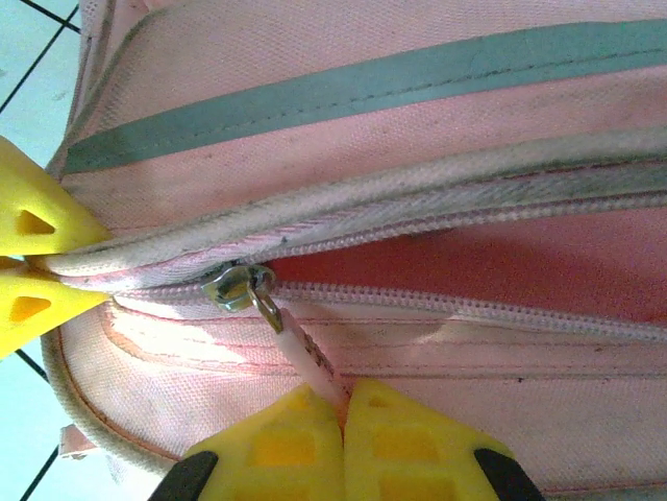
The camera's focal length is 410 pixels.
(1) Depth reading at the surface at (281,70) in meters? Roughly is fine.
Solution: Close to 0.10 m.
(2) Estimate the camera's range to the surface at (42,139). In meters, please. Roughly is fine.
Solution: The surface at (42,139) sits about 0.29 m away.
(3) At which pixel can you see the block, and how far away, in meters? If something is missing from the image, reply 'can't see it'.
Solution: can't see it
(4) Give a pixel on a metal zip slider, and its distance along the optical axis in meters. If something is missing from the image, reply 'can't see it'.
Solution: (235,285), 0.08 m
